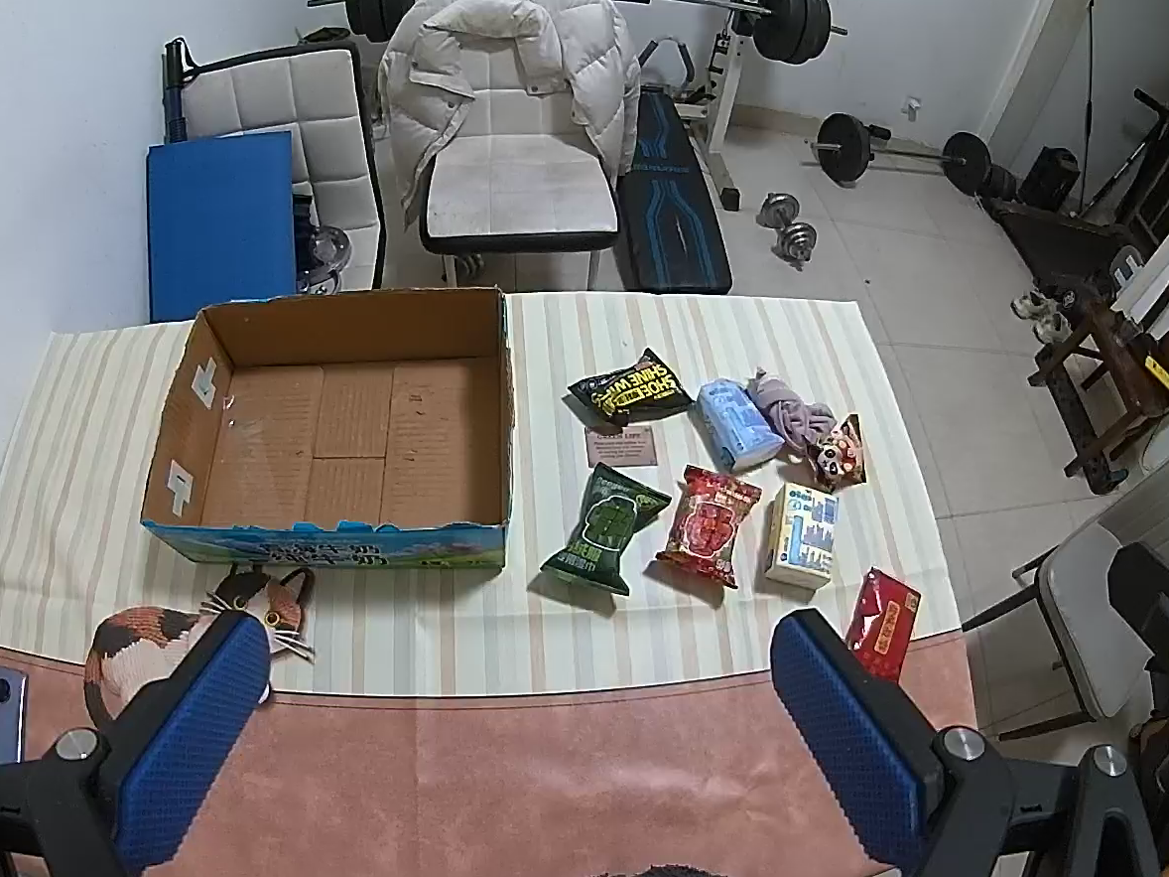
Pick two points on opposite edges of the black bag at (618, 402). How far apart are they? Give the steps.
Physical size ≈ 10.8 cm
Endpoints: (586, 418), (675, 376)
Size in pixels = √((675 − 586)² + (418 − 376)²) = 98 px
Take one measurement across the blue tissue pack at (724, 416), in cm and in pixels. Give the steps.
Physical size ≈ 10.0 cm
Endpoints: (702, 387), (760, 463)
Size in pixels = √((760 − 702)² + (463 − 387)²) = 96 px
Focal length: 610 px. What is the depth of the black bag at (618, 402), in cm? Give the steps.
Distance from the camera = focal length × physical size / size in pixels = 610 × 10.8 / 98 = 67.2 cm
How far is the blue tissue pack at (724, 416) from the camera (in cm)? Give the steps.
Distance from the camera = focal length × physical size / size in pixels = 610 × 10.0 / 96 = 63.5 cm
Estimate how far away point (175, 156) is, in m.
0.903
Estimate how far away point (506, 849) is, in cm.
42.5
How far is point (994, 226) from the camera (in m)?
2.002
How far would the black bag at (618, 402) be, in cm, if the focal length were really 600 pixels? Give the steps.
Distance from the camera = focal length × physical size / size in pixels = 600 × 10.8 / 98 = 66.1 cm
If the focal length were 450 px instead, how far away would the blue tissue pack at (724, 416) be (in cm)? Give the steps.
Distance from the camera = focal length × physical size / size in pixels = 450 × 10.0 / 96 = 46.9 cm
